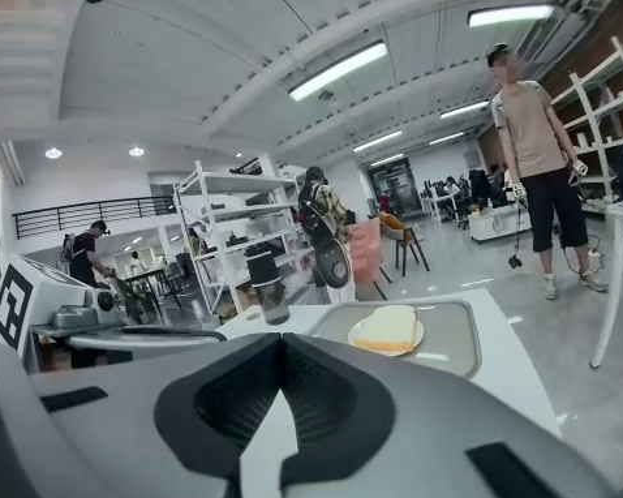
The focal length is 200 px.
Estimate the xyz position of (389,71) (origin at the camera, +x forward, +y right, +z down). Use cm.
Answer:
(222.9, 122.9, -255.7)

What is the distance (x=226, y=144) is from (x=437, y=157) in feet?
15.968

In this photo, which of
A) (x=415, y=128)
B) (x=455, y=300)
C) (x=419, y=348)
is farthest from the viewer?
(x=415, y=128)

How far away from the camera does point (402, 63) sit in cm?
205.6

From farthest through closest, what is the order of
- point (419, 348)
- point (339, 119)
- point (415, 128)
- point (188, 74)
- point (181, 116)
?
point (415, 128)
point (339, 119)
point (181, 116)
point (188, 74)
point (419, 348)

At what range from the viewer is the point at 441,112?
3538 mm

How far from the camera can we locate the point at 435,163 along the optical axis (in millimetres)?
4405

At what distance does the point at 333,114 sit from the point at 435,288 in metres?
3.256

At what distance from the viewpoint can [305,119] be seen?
3.163 metres

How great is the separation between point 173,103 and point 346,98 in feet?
8.596

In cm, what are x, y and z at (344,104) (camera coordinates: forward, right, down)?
(298.8, 64.3, -248.5)

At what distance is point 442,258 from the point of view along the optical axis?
256.5 centimetres

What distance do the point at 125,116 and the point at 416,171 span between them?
582.1cm

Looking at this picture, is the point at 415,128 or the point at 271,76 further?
the point at 415,128

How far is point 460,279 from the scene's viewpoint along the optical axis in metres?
1.878

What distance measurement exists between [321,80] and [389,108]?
236.7 centimetres

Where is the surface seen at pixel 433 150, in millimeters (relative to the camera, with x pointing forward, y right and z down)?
(4360, 3135, -2392)

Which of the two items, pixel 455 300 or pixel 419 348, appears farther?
pixel 455 300

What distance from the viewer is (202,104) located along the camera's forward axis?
6.416 ft

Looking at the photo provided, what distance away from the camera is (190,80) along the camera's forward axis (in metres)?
1.489

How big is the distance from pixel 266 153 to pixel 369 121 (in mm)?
2321

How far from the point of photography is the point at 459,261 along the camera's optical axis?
2285 mm

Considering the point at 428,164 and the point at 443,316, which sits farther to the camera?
the point at 428,164
